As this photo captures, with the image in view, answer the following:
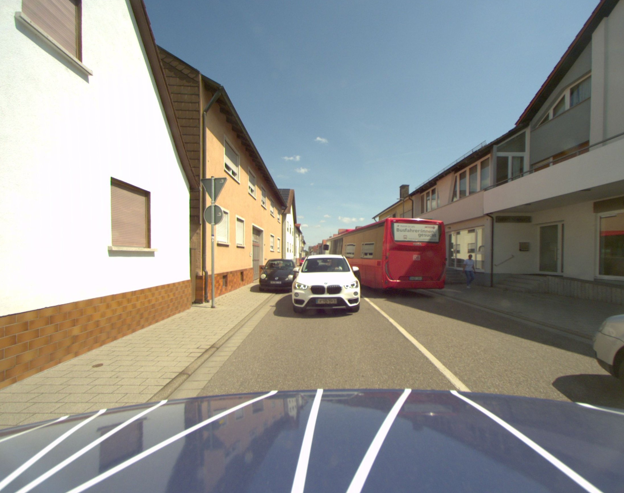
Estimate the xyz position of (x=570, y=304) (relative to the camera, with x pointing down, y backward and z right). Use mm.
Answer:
(1968, -8394, 8713)

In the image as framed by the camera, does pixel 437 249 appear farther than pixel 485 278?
No

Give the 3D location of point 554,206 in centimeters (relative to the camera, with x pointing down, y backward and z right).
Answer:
(-151, -969, 923)

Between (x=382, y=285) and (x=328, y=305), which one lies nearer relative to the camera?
(x=328, y=305)

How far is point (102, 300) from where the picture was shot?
439 cm

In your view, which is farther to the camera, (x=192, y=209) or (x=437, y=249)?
(x=437, y=249)

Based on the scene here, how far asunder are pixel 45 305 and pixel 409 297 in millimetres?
10567

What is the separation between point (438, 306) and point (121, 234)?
907cm

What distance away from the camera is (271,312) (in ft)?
26.0

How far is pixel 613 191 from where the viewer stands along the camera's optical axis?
7.31m

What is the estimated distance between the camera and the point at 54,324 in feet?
11.7

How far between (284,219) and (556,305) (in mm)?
27302

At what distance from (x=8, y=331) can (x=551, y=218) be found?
16.2m

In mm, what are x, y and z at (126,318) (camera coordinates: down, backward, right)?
(1338, -4868, -3436)

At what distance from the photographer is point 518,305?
869cm

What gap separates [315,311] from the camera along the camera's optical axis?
22.0 feet

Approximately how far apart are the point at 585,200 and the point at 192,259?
13.1 meters

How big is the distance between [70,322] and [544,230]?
1676 centimetres

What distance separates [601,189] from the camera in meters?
7.06

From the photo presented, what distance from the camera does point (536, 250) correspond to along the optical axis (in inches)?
471

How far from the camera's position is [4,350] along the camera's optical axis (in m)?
2.99

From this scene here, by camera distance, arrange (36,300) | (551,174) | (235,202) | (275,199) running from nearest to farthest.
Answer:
(36,300) → (551,174) → (235,202) → (275,199)

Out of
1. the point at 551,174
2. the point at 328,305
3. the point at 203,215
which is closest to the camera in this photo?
the point at 328,305
